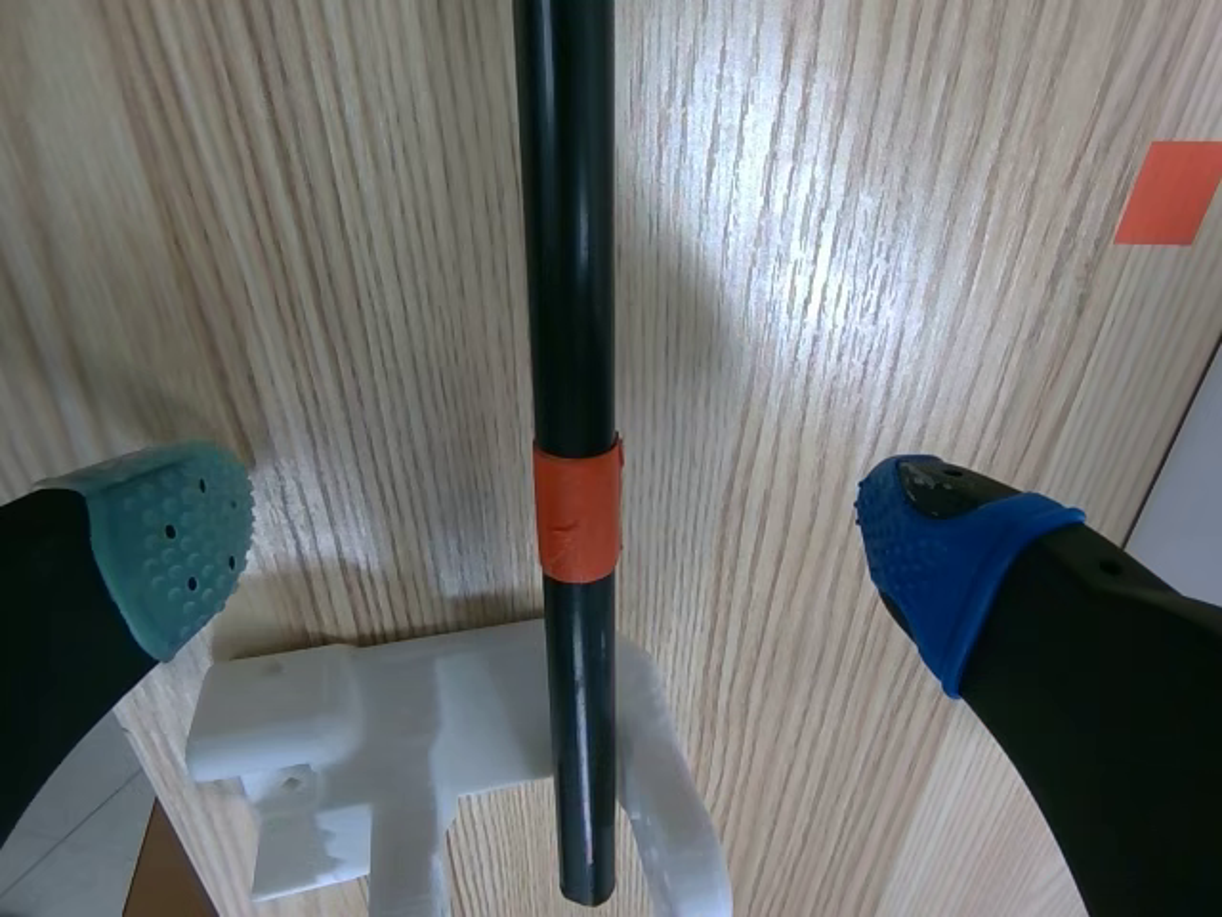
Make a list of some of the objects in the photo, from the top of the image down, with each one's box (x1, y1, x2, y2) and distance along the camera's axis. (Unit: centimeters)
- black rod: [516, 0, 617, 906], 7.5 cm
- orange square sticker: [1115, 141, 1222, 246], 13.7 cm
- white plastic holder: [187, 621, 731, 917], 12.7 cm

